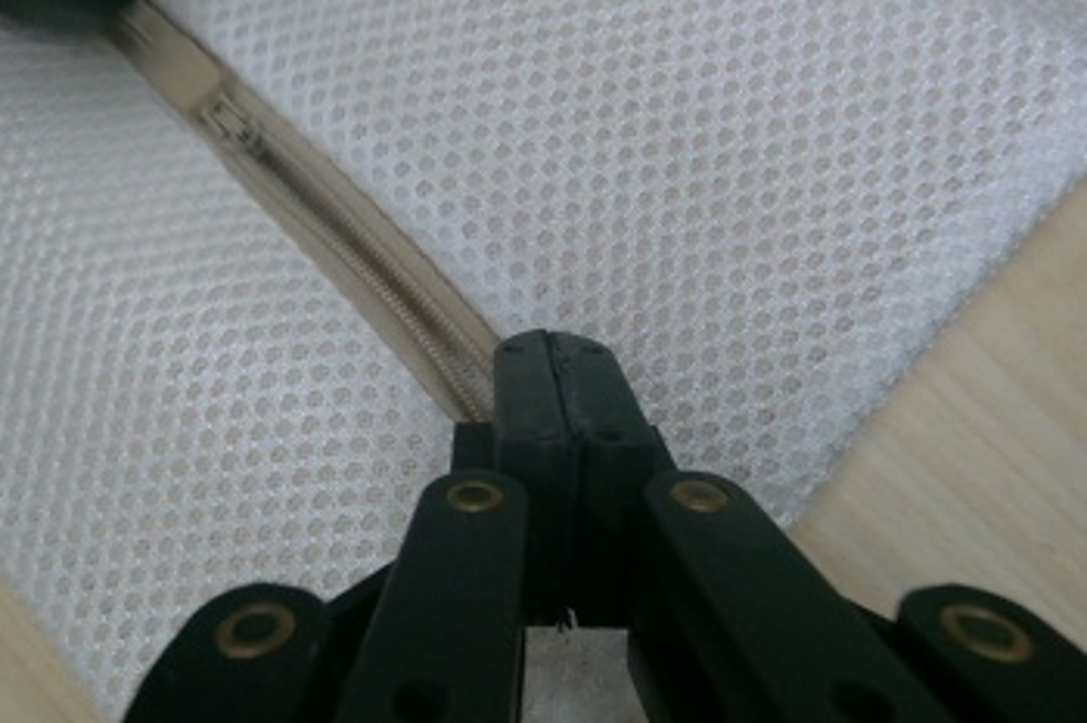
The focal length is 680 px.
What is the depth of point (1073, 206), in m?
0.11
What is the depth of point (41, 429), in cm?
12.1
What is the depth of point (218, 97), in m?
0.13
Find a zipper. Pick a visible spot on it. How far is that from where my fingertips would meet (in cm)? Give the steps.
Where the fingertips would meet: at (543, 389), depth ≈ 11.2 cm
Zipper: at (330, 212), depth ≈ 12.4 cm
Ahead = object depth - fingertip depth = 12.4 - 11.2 = 1.2 cm
Right of the fingertips ≈ -3.8 cm
Down from the fingertips ≈ -3.2 cm
Straight-line distance = √(ahead² + right² + down²) = √(1.2² + (-3.8)² + (-3.2)²) = 5.1 cm
